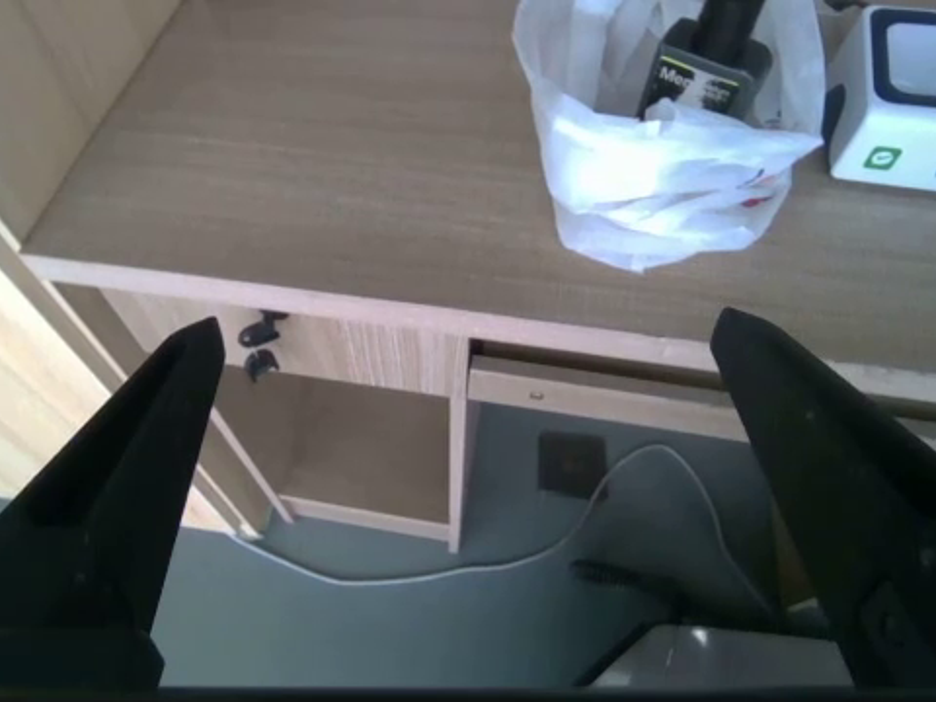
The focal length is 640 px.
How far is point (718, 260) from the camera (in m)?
0.41
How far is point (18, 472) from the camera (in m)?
0.84
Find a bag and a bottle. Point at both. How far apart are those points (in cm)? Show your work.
Bag: pixel (671, 182), depth ≈ 35.3 cm
Bottle: pixel (710, 65), depth ≈ 34.8 cm
Gap across the image ≈ 6.6 cm
Depth gap = 35.3 - 34.8 = 0.5 cm
Distance = √(gap across the image² + depth gap²) = √(6.6² + 0.5²) = 6.6 cm
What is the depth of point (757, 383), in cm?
11.3
